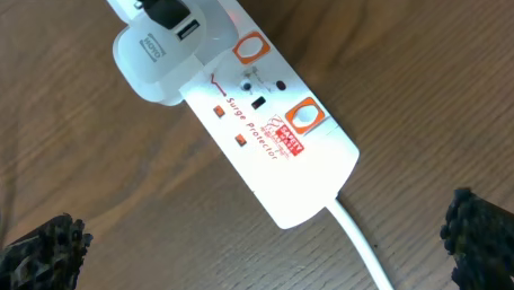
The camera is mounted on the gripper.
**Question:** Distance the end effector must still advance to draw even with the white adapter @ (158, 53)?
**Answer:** 4.7 inches

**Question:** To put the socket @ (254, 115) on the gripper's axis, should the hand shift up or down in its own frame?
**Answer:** down

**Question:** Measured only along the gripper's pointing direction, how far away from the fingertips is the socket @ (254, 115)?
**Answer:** 5.0 inches

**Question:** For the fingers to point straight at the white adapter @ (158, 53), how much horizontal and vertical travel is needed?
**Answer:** left: 2.0 inches, up: 0.5 inches

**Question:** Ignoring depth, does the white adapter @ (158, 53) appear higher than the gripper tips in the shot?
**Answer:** yes

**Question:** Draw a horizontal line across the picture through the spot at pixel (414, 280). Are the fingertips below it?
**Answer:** no

